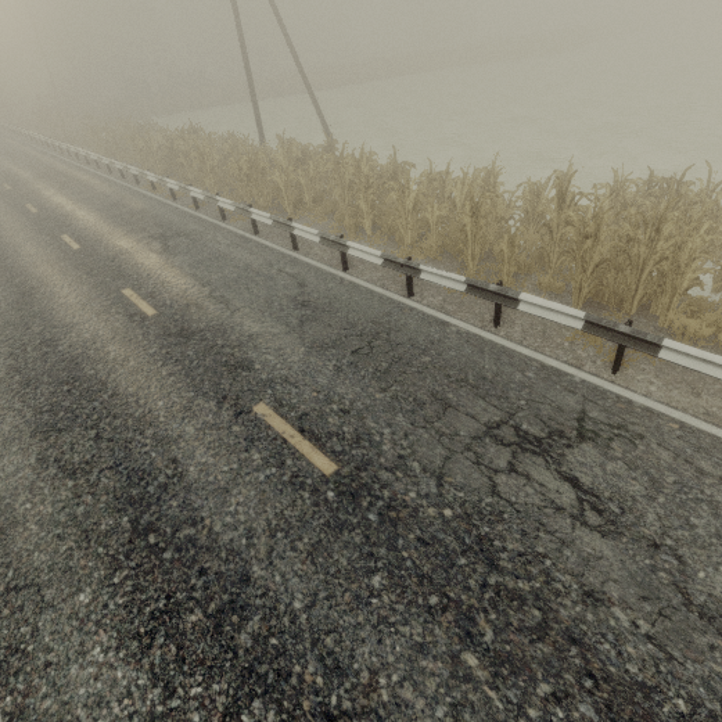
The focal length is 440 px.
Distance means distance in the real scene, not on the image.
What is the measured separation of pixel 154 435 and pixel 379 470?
10.8 ft

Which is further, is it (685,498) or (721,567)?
(685,498)

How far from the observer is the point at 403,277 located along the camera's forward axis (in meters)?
9.73

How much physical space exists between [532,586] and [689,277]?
214 inches

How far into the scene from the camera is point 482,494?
500cm

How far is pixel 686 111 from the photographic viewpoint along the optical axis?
21531 millimetres

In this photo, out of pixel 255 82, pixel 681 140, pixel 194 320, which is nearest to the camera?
pixel 194 320

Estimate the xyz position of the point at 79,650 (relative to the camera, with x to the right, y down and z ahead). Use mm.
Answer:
(-2627, 2694, 4332)

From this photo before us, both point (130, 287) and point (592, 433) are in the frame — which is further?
point (130, 287)

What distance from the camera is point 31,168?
23.8 meters

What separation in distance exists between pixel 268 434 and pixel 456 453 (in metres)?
2.51

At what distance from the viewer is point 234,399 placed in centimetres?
674

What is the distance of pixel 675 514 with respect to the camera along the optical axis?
4.58m

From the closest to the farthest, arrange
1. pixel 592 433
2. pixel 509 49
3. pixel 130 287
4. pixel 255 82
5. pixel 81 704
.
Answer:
1. pixel 81 704
2. pixel 592 433
3. pixel 130 287
4. pixel 255 82
5. pixel 509 49

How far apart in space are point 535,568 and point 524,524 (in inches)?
18.1

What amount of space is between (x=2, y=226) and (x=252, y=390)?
1489 centimetres

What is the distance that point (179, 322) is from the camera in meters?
8.76

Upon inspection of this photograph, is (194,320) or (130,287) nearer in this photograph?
(194,320)

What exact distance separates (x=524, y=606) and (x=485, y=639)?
18.4 inches

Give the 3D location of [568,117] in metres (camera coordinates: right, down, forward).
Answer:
(11.32, -13.30, 23.31)
